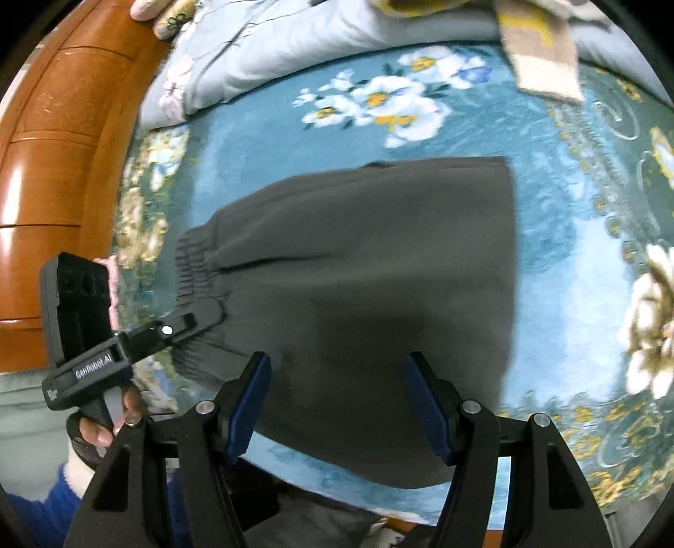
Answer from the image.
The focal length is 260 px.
[request] Depth reading at the point at 308,478, in centimetres? Answer in JSON.
[reply] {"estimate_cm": 26.4}
[request] The point at 164,170 is how far from the camera, in centimetres? Answer in JSON.
[reply] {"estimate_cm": 41.3}
[request] Which is farther out, the point at 520,177 or the point at 417,116? Answer in JSON.
[reply] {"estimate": "point at 417,116"}
[request] Looking at this photo, what's the depth of the point at 258,376, in centimetres? Answer in JSON.
[reply] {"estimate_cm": 9.3}
[request] What's the spatial distance between the point at 308,478 and the point at 417,116, in centimetres? Answer in JSON.
[reply] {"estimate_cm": 42.9}
[request] Which of these is closer to the viewer: the point at 428,149 or the point at 437,430? Answer in JSON.
[reply] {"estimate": "point at 437,430"}
[request] dist the point at 428,149 to the point at 437,430, in centimetres? Answer in JSON.
[reply] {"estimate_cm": 22.5}
